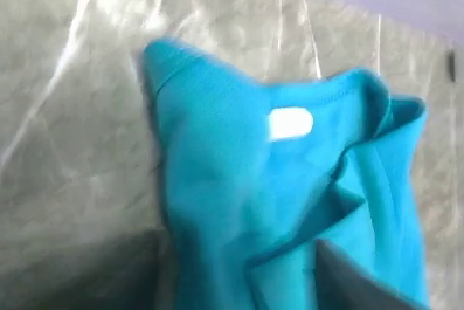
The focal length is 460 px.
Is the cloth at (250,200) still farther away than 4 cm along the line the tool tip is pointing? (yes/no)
no
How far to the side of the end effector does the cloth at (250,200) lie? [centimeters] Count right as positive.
0.5
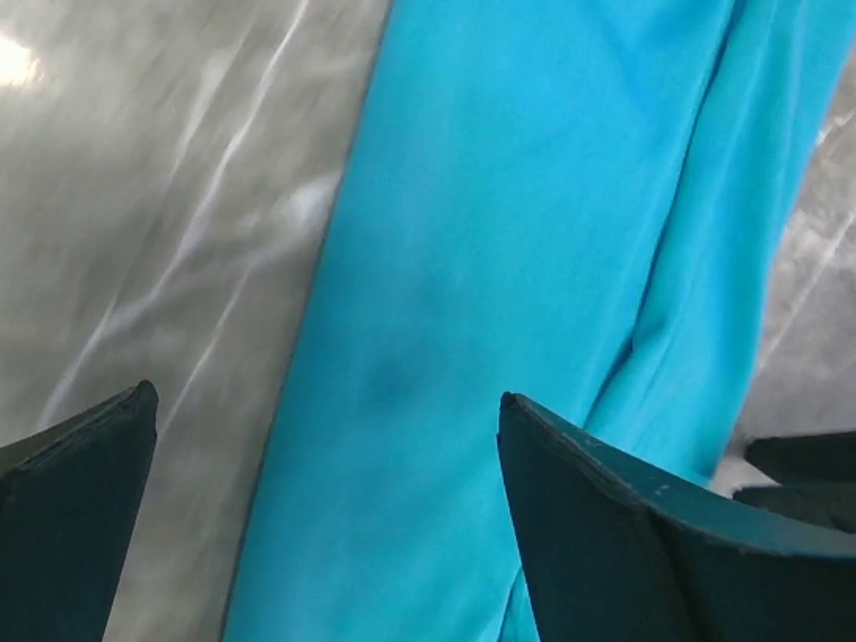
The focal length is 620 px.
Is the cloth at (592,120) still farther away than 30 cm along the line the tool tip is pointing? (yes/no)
no
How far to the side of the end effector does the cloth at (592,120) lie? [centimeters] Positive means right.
9.0
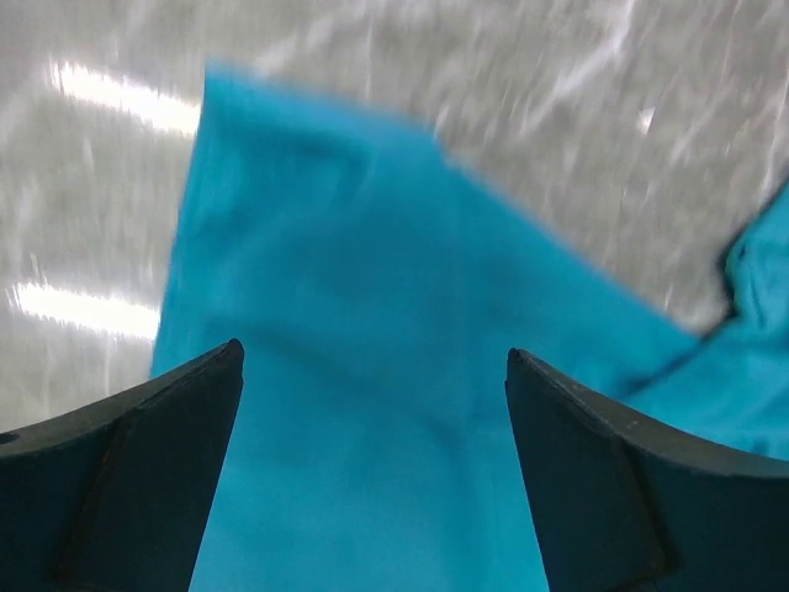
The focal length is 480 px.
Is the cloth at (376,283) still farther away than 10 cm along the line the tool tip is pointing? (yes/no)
no
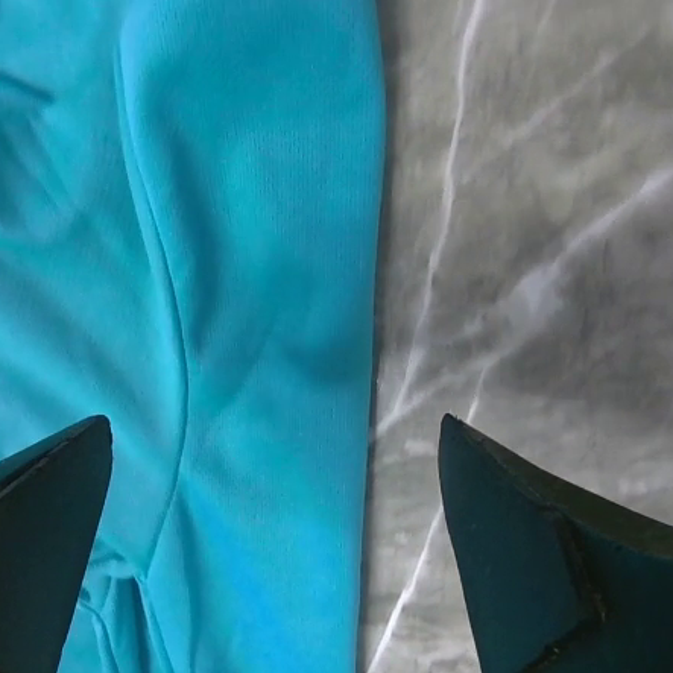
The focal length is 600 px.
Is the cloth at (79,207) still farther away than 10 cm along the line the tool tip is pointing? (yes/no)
no
